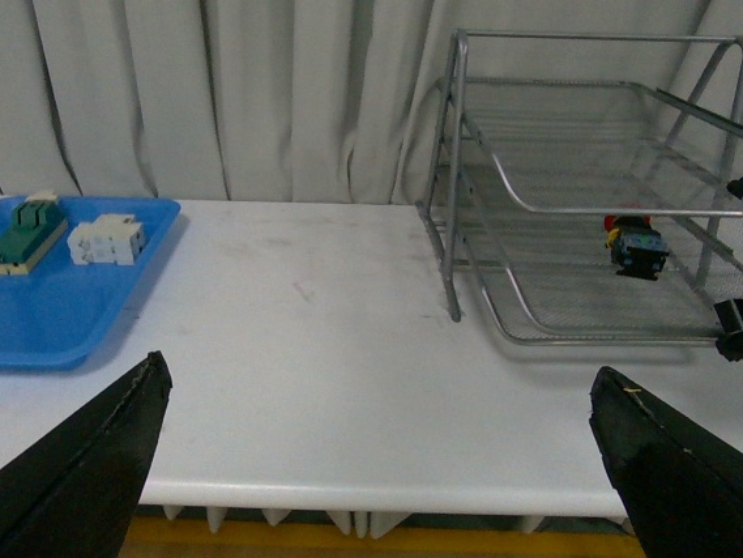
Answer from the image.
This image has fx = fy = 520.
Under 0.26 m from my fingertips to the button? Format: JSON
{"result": false}
